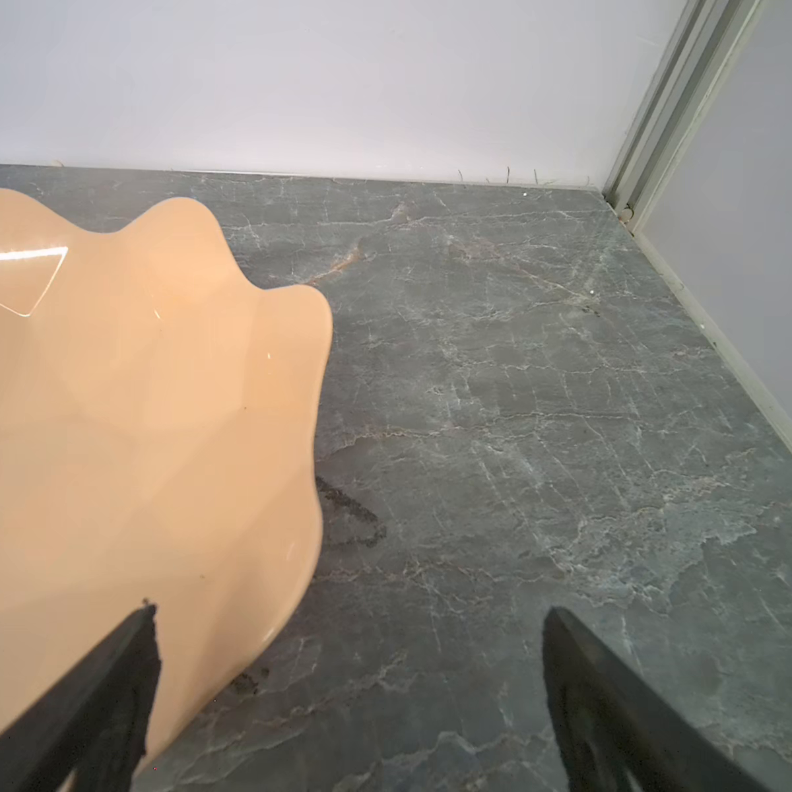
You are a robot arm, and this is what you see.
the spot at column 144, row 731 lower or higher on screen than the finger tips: lower
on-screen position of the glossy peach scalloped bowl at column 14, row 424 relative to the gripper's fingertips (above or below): above
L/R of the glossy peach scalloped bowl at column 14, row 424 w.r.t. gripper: left
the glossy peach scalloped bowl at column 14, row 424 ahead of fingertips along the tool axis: 0.110 meters
